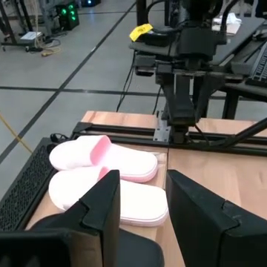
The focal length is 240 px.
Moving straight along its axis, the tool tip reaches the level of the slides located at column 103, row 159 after 39.5 cm.
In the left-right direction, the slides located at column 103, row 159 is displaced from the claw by 4.9 cm left.
